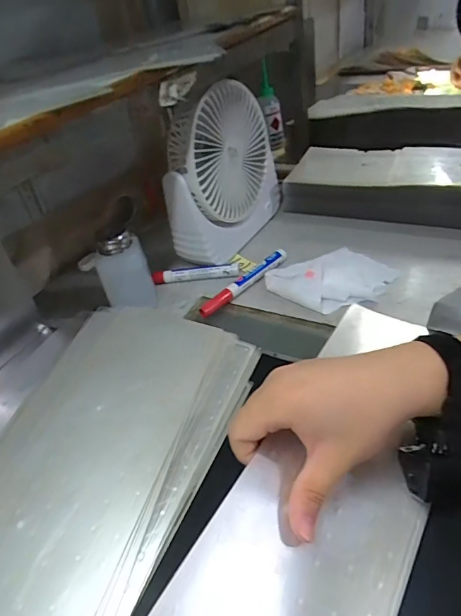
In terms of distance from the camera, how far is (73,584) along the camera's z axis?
0.263 m

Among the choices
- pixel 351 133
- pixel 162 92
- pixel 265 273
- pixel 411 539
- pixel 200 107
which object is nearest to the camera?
pixel 411 539

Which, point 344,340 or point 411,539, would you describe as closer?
point 411,539

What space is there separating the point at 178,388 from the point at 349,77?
1503 mm

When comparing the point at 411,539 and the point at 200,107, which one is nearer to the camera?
the point at 411,539

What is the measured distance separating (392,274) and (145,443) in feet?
1.110

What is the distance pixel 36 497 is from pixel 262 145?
1.632 feet

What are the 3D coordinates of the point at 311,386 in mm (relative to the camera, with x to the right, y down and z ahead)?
(53, 51, 278)

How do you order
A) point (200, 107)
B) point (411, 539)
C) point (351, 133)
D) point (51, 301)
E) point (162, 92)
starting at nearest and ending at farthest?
1. point (411, 539)
2. point (162, 92)
3. point (200, 107)
4. point (51, 301)
5. point (351, 133)

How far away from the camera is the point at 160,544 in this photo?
0.288m

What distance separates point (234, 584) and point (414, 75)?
1.646 m

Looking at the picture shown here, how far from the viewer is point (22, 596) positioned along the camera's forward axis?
25.8cm

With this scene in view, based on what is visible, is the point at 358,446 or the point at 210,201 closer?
the point at 358,446

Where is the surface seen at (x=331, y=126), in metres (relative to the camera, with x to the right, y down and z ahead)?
(0.185, -0.332, 0.777)

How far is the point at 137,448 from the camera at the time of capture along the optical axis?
0.332 m

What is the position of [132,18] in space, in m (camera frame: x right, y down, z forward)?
(-0.159, -0.470, 0.688)

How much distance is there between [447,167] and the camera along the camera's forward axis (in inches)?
22.05

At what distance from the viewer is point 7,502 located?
0.992 feet

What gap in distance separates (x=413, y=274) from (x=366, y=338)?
0.144 metres

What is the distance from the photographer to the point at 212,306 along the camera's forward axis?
1.635 ft

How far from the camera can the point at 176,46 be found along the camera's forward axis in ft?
1.384

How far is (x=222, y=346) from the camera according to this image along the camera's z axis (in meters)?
0.433

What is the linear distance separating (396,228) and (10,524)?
53.9 cm
